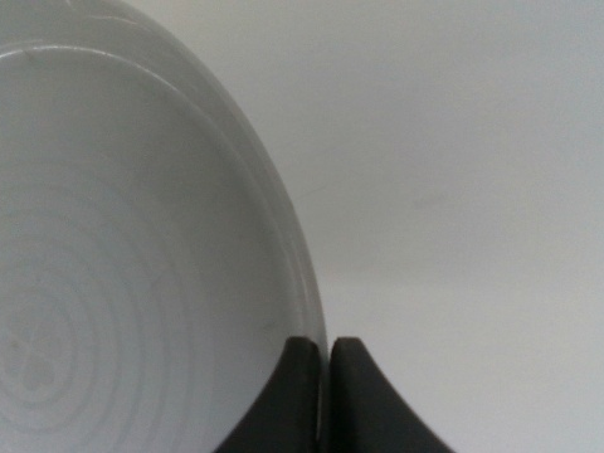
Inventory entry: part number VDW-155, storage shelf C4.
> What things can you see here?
A round, pale grey dish-like object, a plain pale surface and two dark gripper fingers.
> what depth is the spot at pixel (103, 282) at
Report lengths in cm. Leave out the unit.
16.3
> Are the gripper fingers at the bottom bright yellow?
No, the gripper fingers are dark, almost black.
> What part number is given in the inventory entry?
VDW-155
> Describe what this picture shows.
A close view from a gripper camera shows dark fingers at the rim of a round, pale dish-like object with faint rings inside, against a plain pale background.
